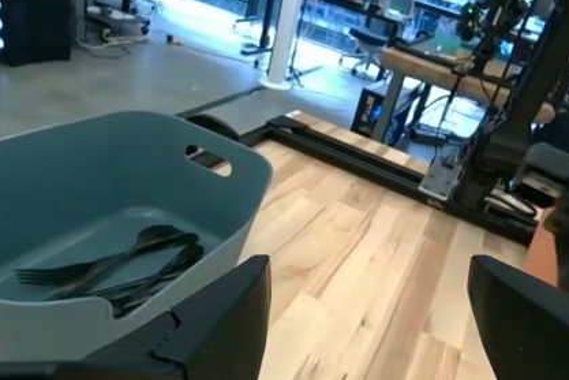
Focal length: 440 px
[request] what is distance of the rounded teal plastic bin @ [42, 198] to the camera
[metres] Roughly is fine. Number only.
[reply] 0.40
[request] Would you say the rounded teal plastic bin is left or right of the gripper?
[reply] left
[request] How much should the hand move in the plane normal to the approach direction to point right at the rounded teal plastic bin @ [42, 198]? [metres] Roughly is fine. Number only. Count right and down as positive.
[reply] -0.27, 0.08
